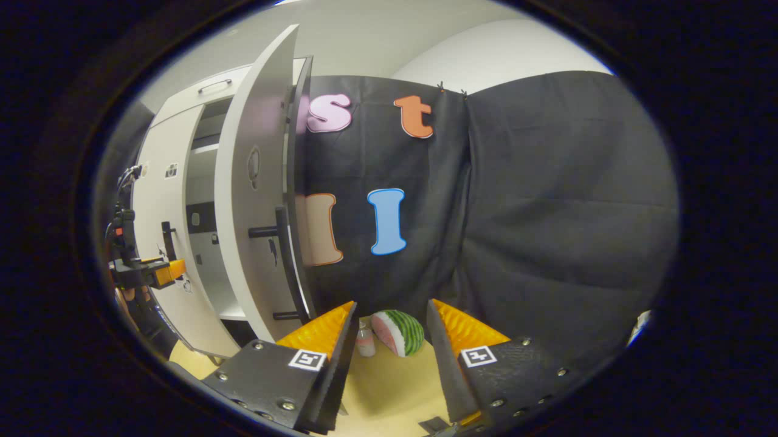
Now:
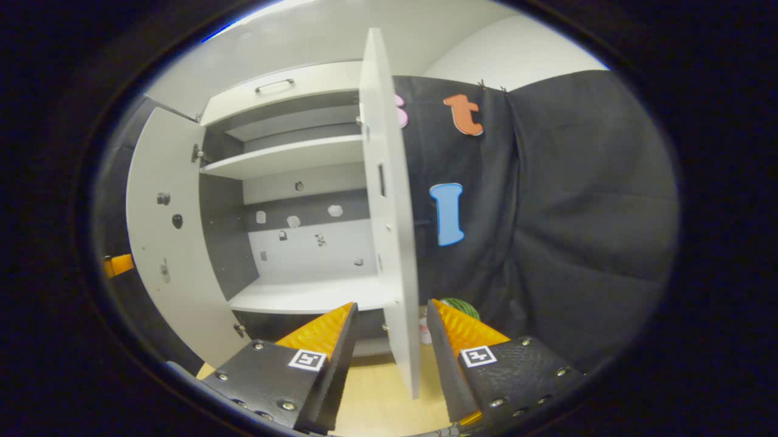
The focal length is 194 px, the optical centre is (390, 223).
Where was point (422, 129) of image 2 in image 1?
[365, 131]
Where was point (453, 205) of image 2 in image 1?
[394, 212]
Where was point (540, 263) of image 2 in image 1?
[492, 274]
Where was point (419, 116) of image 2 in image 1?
[364, 117]
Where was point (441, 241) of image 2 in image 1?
[379, 250]
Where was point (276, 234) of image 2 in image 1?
[209, 237]
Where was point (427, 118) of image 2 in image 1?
[373, 119]
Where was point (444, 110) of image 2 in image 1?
[392, 112]
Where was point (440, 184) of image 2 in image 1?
[379, 189]
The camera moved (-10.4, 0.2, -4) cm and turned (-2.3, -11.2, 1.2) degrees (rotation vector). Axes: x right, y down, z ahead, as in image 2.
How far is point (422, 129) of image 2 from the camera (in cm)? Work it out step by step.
In image 1: (365, 131)
Lens distortion: too large to triangulate
Depth by eye ≈ 69.7 cm
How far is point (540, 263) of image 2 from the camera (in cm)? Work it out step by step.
In image 1: (492, 274)
Lens distortion: too large to triangulate
Depth by eye ≈ 62.1 cm
